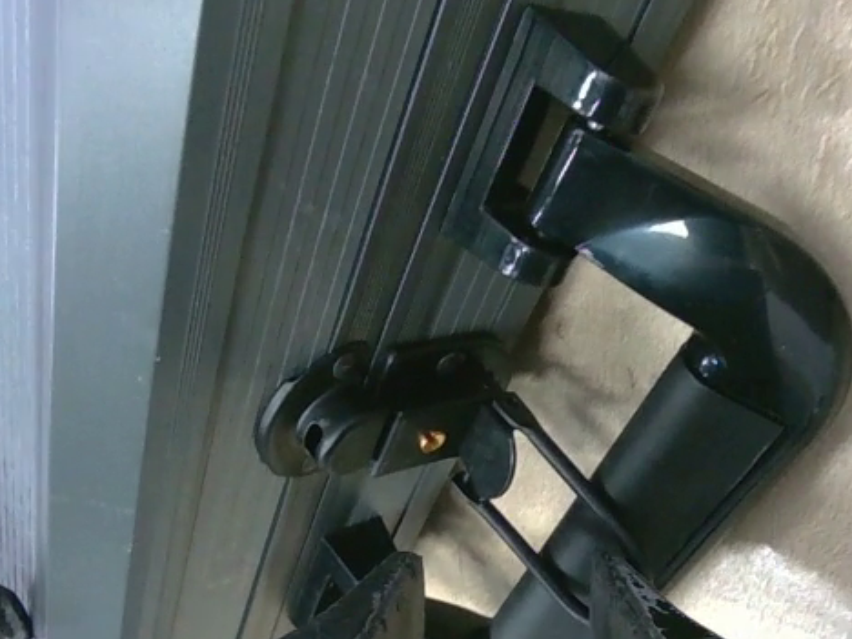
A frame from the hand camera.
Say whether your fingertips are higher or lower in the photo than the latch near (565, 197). Lower.
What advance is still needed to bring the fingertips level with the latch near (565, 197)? 2.3cm.
